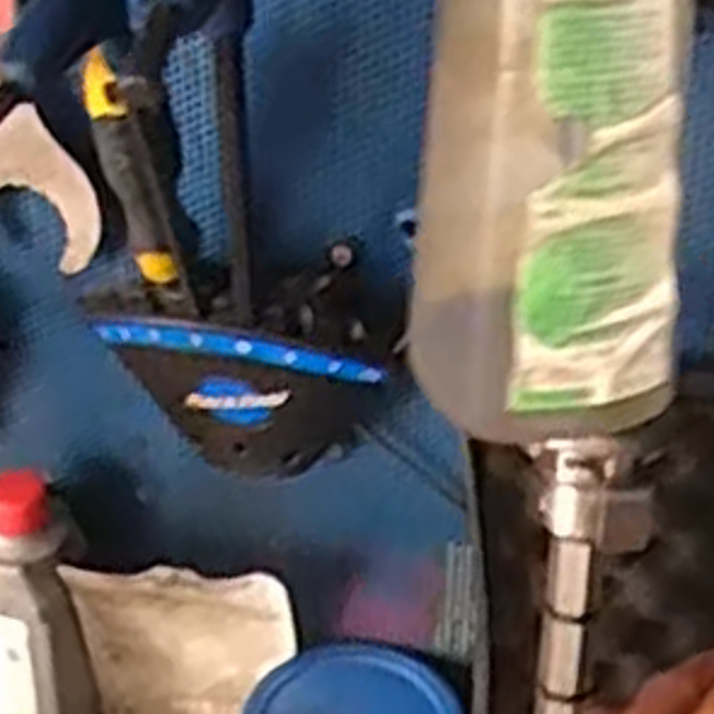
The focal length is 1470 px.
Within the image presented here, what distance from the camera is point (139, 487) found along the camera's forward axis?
74.3 centimetres

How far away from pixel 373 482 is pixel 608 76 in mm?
430

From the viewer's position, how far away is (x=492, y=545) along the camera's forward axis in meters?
0.661

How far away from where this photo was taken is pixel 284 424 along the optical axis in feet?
2.154

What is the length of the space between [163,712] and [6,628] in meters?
0.106

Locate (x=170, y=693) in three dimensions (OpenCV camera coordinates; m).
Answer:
(-0.098, 0.174, 0.783)

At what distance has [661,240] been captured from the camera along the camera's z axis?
32.4 cm

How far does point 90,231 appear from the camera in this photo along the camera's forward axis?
2.148 feet

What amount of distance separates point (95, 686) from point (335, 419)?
219 mm

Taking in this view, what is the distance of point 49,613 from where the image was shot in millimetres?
729

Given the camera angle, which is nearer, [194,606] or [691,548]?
[691,548]

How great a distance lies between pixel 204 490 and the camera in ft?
2.381

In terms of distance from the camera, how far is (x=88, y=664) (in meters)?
0.760

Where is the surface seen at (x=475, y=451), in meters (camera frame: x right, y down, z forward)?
(0.051, 0.040, 0.640)

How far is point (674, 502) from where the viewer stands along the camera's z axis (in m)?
0.638

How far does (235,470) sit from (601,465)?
206mm

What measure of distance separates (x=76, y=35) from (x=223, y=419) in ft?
0.767

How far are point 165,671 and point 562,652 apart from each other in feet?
0.855

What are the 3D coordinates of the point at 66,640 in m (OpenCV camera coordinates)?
(-0.146, 0.141, 0.747)
